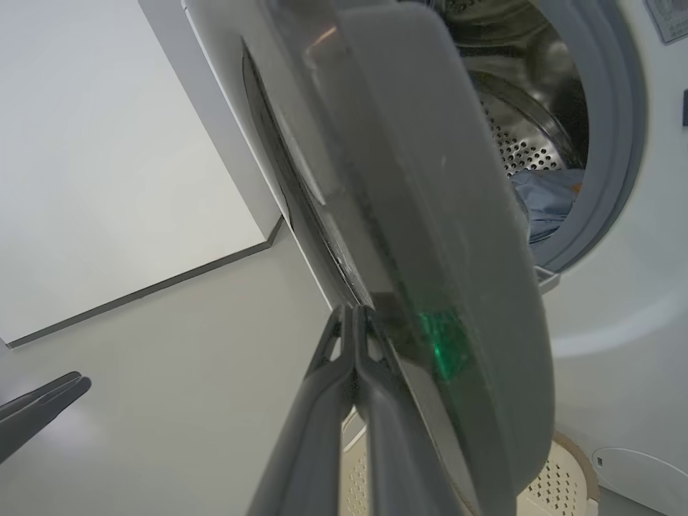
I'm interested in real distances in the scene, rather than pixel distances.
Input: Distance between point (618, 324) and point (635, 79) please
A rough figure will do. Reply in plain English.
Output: The actual distance between point (618, 324) and point (635, 79) is close to 0.19 meters.
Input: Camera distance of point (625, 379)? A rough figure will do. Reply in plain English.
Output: Judging by eye, point (625, 379) is 0.29 meters from the camera.
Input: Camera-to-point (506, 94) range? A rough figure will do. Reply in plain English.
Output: The distance from the camera to point (506, 94) is 0.55 meters.
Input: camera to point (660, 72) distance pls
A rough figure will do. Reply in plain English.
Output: Judging by eye, point (660, 72) is 0.19 meters from the camera.
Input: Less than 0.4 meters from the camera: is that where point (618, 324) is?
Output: Yes.
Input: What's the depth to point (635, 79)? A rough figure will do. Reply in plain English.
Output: Seen from the camera, point (635, 79) lies at a depth of 0.20 meters.
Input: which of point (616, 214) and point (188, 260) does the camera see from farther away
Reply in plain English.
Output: Seen from the camera, of point (616, 214) and point (188, 260) the further one is point (188, 260).
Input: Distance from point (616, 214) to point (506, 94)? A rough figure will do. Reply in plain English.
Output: Point (506, 94) and point (616, 214) sit about 0.38 meters from each other.
